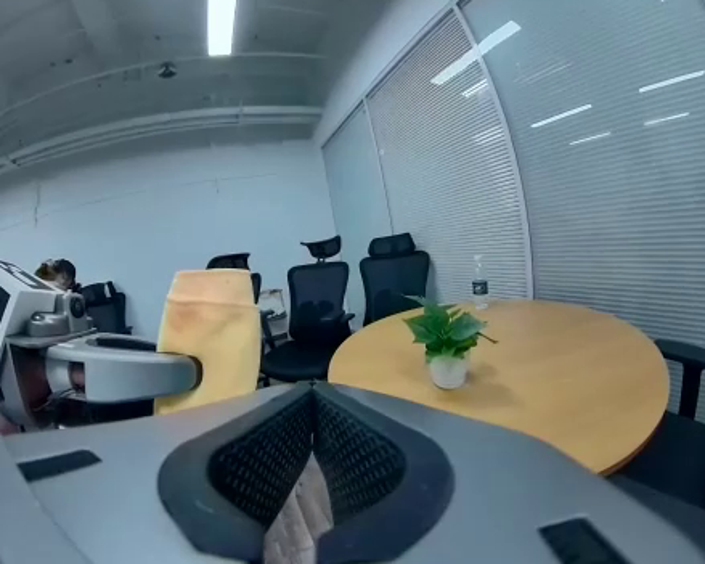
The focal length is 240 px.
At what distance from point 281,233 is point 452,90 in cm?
229.8

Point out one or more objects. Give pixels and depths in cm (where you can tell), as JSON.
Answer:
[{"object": "flower pot", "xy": [450, 370], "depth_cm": 54.1}, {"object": "bottle", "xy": [476, 280]}, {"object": "cloth", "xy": [209, 330], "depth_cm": 15.9}, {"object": "desk", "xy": [582, 373]}]

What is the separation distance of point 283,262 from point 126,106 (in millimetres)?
2822

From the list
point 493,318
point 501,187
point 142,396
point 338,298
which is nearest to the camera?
point 142,396

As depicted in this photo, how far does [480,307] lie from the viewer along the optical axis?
1057 mm

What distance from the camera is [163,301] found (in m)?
2.287

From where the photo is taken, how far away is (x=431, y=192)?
161.1 cm

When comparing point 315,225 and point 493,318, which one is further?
point 315,225

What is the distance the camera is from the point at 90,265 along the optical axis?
73.13 inches

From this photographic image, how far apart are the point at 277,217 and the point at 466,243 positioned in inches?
86.27

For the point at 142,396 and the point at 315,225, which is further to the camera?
the point at 315,225

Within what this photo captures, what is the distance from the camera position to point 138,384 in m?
0.114

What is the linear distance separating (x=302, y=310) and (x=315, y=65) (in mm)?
3007

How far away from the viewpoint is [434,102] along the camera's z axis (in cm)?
134.7

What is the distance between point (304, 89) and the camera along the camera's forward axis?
2652mm

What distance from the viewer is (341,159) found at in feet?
8.331

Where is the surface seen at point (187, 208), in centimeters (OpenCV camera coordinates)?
(-192.8, -85.7, 235.4)

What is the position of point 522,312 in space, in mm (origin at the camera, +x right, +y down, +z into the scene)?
(704, 133, 926)
